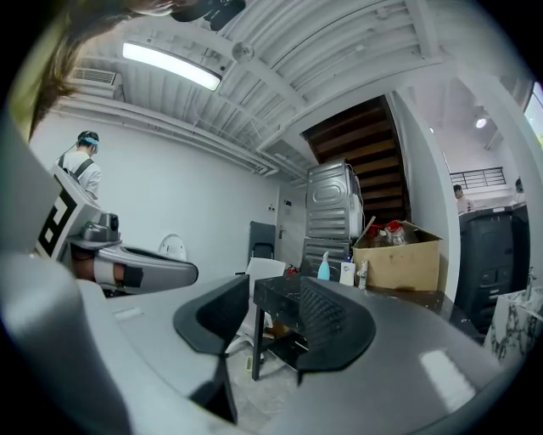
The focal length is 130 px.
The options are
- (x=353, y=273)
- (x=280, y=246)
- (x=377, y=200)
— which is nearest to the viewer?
(x=353, y=273)

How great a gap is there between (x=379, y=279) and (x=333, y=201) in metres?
0.791

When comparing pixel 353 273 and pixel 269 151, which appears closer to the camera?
pixel 353 273

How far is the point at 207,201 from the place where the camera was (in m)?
2.010

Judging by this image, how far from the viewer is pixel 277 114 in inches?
62.49

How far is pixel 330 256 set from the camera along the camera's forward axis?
1.114 m

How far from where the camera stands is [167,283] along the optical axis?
99 millimetres

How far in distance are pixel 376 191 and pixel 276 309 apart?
233.3 cm

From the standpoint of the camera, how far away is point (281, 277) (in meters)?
0.846

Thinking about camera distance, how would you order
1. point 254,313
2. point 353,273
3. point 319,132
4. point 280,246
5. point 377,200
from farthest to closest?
point 280,246, point 377,200, point 319,132, point 254,313, point 353,273

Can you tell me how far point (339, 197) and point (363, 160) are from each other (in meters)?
1.102

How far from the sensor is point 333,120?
1.466 m

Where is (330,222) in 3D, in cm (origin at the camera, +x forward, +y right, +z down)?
(117.9, 55.4, 7.3)

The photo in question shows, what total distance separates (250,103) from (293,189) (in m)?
2.422

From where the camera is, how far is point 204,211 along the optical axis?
196.8 centimetres

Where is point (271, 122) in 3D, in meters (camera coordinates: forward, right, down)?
(1.745, -0.033, -1.426)

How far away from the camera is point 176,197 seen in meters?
1.686

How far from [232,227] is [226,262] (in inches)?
25.52

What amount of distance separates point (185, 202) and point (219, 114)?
1469 mm

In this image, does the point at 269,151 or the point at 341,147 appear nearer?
the point at 341,147

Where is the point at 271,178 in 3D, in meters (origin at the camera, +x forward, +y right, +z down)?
(3.031, -0.031, -0.865)

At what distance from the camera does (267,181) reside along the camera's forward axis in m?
2.936

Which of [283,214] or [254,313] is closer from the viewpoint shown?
[254,313]
